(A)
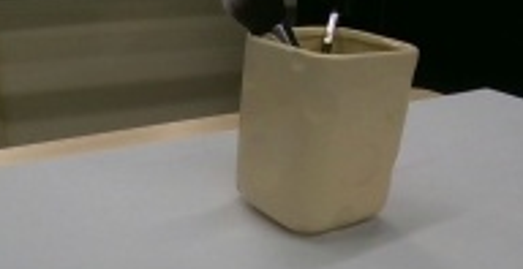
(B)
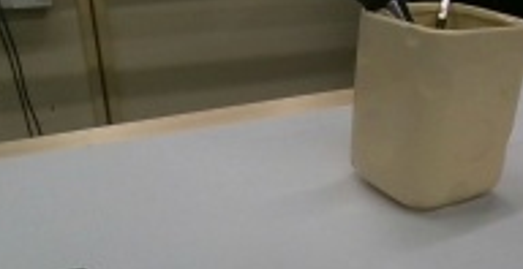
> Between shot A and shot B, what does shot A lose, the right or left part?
left
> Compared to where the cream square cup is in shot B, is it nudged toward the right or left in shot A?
left
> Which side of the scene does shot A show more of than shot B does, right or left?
right
